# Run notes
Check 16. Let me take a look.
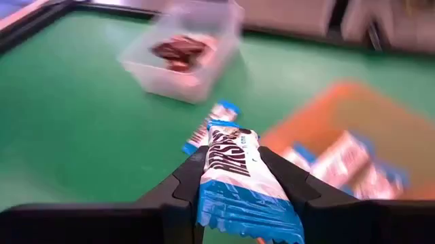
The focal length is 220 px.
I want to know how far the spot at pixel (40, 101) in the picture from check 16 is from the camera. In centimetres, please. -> 37.9 centimetres.
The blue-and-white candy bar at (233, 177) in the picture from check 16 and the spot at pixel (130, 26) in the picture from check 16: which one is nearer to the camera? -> The blue-and-white candy bar at (233, 177) in the picture from check 16.
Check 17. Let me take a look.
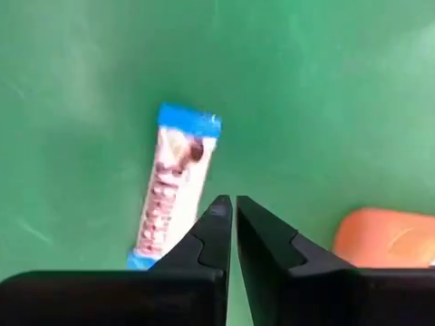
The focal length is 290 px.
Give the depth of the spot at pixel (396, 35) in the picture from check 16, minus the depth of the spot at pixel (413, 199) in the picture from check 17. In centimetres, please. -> 15.0 centimetres.
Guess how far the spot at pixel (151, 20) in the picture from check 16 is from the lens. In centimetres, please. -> 49.7 centimetres.
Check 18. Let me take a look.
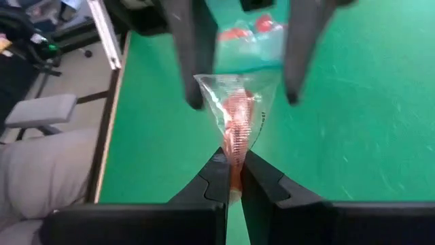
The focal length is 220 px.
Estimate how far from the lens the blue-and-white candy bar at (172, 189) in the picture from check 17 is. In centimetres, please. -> 14.9 centimetres.
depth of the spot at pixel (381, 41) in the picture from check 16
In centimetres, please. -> 33.4 centimetres.
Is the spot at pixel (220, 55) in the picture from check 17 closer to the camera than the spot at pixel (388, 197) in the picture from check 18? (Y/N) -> Y.
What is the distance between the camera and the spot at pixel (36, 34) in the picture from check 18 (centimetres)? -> 51.1 centimetres.
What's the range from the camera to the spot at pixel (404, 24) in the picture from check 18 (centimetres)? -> 29.1 centimetres.
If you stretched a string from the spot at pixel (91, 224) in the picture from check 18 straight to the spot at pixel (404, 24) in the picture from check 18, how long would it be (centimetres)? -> 39.8 centimetres.
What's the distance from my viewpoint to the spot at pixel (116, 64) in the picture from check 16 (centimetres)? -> 41.7 centimetres.
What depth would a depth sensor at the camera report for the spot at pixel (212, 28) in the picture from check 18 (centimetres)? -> 13.1 centimetres.
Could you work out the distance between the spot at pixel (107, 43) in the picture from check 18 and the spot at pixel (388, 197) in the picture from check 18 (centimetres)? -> 49.5 centimetres.
